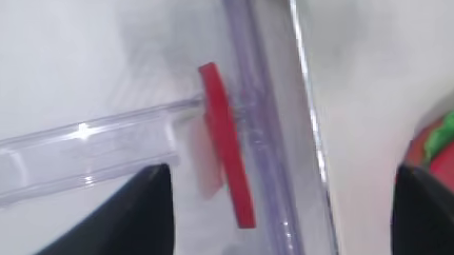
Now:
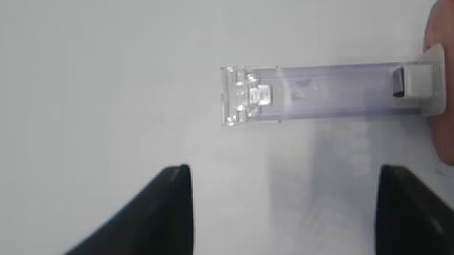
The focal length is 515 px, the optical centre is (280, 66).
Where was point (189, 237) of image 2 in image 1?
on the gripper
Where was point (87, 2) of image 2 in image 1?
out of view
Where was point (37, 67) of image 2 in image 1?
out of view
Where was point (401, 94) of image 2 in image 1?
out of view
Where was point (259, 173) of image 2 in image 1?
out of view
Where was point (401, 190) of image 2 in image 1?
on the gripper
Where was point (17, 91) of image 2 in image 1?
out of view
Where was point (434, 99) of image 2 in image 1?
out of view
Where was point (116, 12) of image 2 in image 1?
out of view
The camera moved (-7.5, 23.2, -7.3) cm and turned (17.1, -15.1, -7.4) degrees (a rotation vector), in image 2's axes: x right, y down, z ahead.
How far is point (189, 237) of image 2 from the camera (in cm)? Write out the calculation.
Match in image 1: it moves with the camera, so can't triangulate
Depth by eye ≈ 11.5 cm
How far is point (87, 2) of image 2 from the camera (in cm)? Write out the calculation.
Match in image 1: out of view, so can't triangulate
Depth by eye ≈ 34.4 cm
